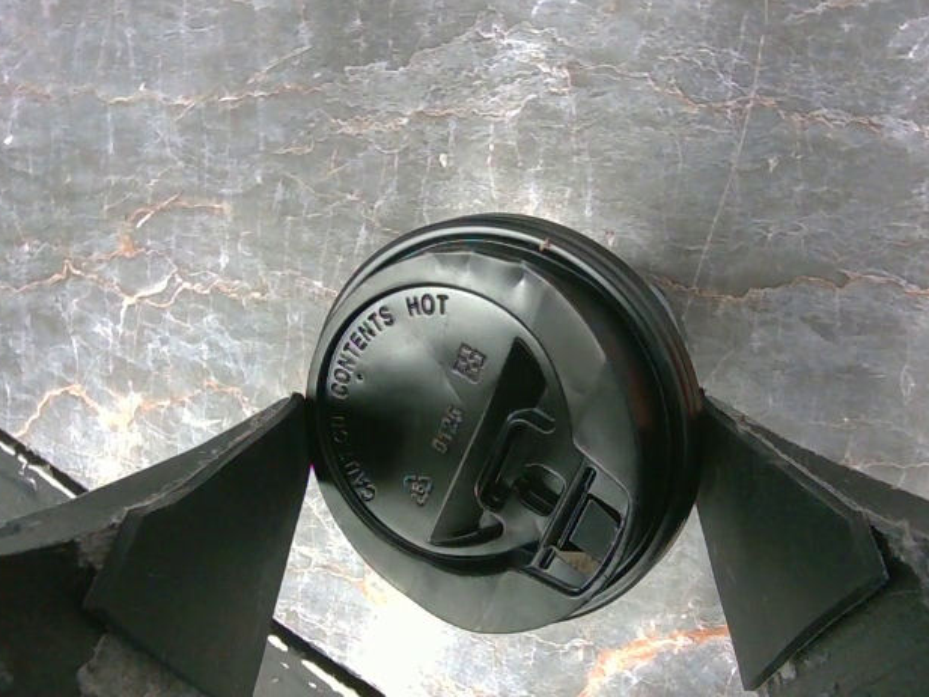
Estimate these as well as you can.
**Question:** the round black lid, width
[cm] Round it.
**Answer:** Around 8 centimeters

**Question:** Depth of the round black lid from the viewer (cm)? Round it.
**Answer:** Around 13 centimeters

